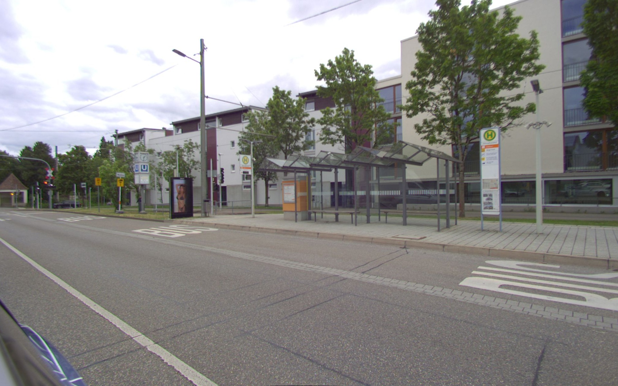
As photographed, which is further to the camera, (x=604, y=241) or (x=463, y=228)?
(x=463, y=228)

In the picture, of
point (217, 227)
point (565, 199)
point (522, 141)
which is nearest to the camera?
point (217, 227)

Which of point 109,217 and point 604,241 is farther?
point 109,217

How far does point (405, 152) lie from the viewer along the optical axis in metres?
26.3

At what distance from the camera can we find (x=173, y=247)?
9.53 metres

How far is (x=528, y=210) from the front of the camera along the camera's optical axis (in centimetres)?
1981

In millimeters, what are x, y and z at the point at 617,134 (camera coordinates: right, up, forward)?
(19591, 3483, 20053)

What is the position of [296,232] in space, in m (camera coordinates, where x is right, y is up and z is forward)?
(-0.26, -1.36, 11.13)

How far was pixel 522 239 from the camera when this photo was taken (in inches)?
319

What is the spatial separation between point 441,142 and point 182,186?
1602 centimetres

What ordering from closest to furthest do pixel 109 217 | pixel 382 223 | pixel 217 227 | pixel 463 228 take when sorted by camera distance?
pixel 463 228 → pixel 382 223 → pixel 217 227 → pixel 109 217

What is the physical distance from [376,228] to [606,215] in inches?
553

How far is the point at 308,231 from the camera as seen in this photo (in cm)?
1101

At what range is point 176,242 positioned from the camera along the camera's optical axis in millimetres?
10962

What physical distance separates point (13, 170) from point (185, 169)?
46.5 metres

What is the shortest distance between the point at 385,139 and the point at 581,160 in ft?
43.5

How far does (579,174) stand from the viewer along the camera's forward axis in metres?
18.2

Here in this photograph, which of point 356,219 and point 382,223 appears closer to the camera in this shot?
point 382,223

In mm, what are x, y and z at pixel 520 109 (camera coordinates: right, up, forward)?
(10337, 3845, 15371)

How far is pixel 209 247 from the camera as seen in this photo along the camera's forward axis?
31.7 ft

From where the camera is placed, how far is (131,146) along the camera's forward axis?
4840 cm

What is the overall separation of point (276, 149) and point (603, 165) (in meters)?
24.1

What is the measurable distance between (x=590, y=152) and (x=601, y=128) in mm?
1417
